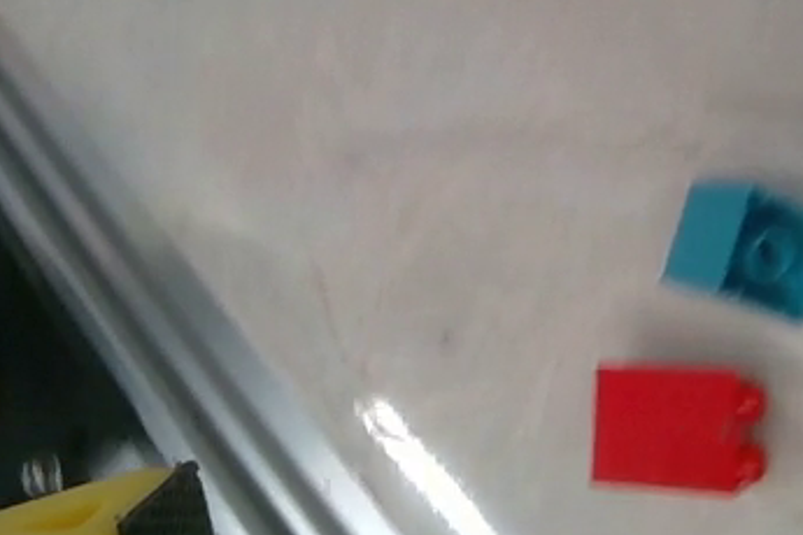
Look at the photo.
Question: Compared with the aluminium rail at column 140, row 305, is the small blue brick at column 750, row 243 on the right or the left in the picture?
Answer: Right.

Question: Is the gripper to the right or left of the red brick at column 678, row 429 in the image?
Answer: Left.

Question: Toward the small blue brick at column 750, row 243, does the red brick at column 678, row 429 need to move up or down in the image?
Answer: Up.

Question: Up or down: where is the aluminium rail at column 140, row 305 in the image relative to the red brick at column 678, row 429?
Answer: Up.

